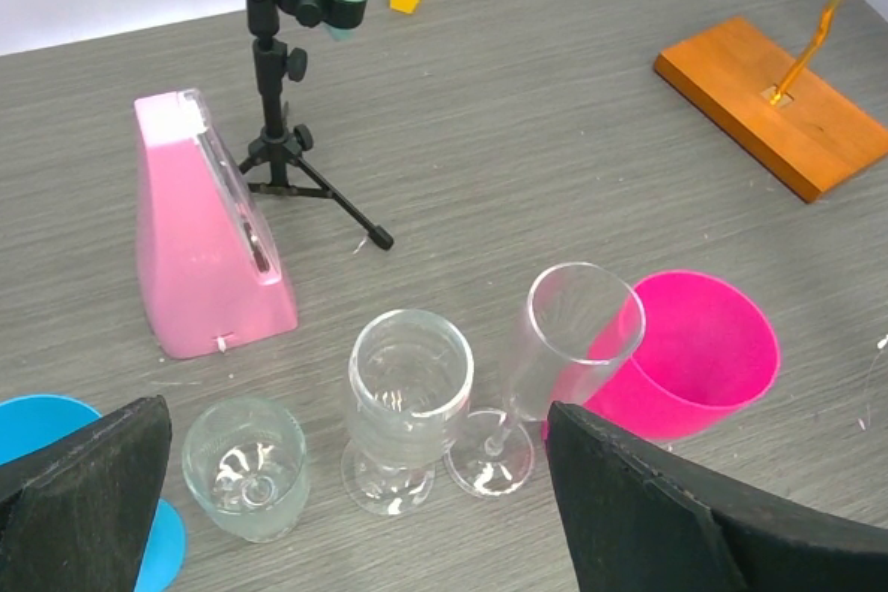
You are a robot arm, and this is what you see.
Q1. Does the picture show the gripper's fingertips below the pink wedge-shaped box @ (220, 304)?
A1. yes

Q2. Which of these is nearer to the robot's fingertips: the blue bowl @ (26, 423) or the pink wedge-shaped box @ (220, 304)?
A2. blue bowl

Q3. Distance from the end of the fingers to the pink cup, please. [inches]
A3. 12.1

